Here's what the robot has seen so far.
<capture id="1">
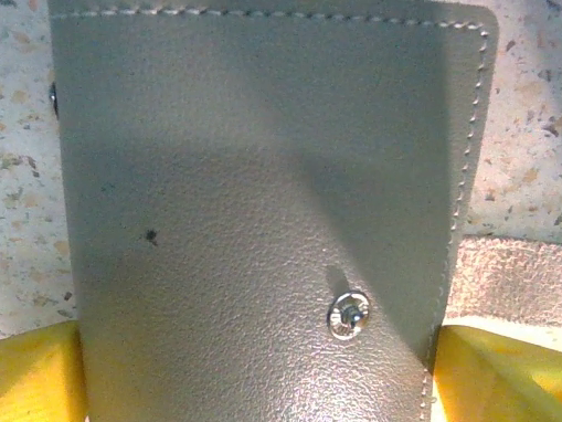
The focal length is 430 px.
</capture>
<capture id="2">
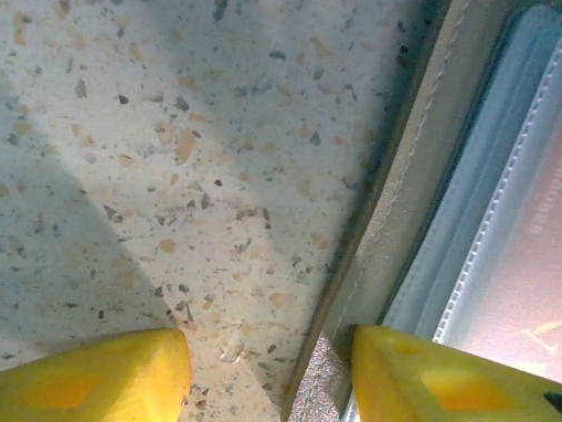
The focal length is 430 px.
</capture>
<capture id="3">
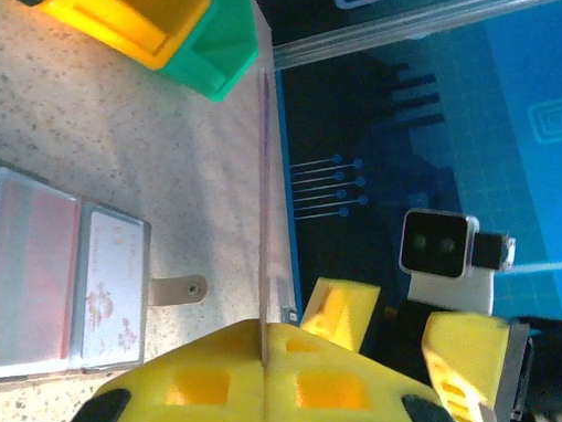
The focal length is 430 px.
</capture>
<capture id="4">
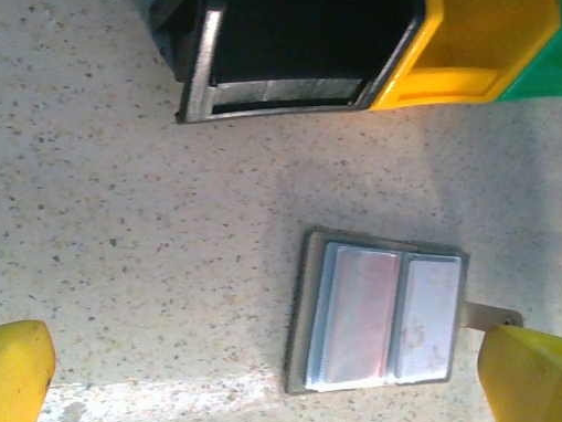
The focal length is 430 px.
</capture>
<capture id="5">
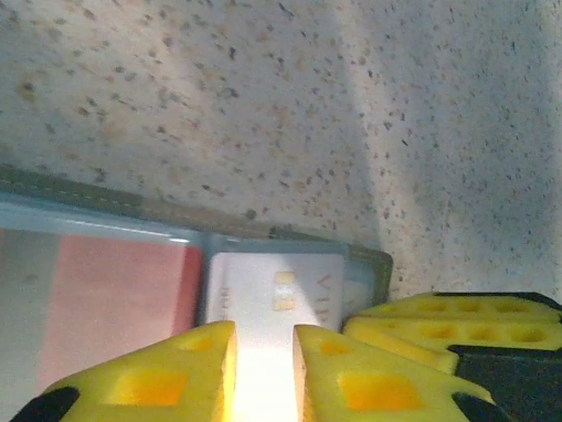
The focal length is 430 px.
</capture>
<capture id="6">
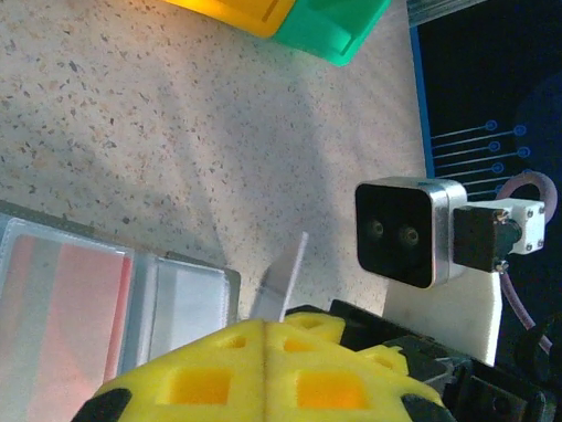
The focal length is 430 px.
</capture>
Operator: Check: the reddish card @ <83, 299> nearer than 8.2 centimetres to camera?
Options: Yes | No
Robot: No
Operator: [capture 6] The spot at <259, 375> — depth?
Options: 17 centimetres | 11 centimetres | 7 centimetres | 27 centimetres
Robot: 7 centimetres
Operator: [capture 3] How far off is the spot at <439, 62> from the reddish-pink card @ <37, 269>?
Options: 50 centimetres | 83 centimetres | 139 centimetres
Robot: 83 centimetres
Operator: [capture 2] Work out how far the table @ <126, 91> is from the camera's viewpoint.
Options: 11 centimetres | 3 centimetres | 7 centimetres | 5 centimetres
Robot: 7 centimetres
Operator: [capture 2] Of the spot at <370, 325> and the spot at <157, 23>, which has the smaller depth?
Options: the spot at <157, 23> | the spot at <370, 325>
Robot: the spot at <157, 23>
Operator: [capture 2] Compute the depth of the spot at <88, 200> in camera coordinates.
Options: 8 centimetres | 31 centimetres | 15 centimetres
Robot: 8 centimetres
